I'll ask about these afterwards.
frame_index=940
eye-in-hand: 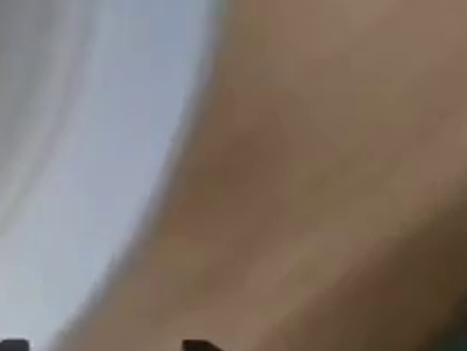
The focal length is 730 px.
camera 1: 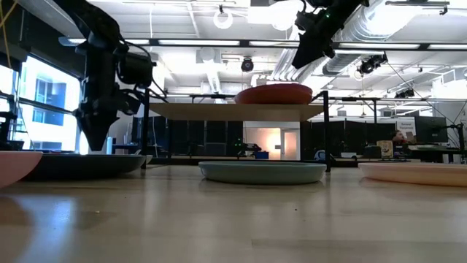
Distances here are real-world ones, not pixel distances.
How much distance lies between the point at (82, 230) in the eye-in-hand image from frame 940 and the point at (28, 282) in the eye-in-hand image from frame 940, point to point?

1.4cm.

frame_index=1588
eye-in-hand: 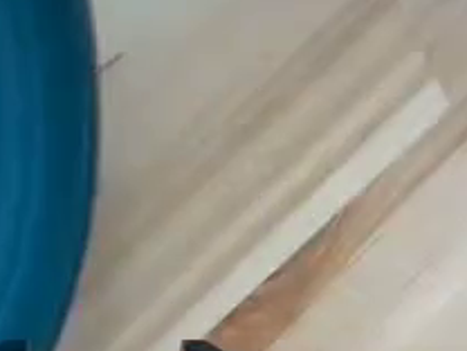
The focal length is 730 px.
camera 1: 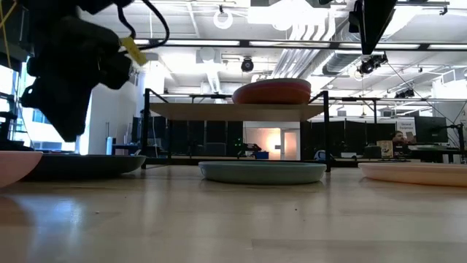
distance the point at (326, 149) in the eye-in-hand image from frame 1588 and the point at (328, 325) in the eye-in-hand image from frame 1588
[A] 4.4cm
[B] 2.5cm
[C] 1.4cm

[A] 4.4cm

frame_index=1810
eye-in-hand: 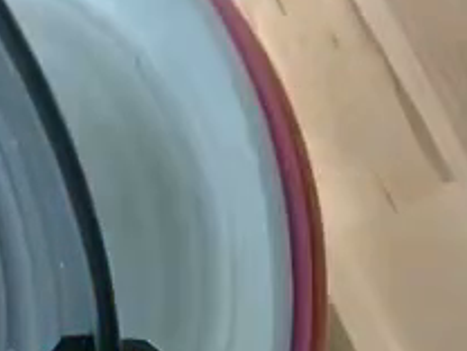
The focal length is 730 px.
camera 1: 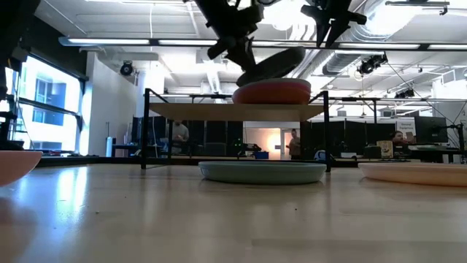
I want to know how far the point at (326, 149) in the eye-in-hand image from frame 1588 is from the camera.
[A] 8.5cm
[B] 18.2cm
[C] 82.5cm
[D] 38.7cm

[B] 18.2cm

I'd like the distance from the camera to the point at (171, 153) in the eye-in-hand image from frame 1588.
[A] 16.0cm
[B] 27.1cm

[A] 16.0cm

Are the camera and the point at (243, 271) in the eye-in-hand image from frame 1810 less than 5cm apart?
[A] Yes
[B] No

[B] No

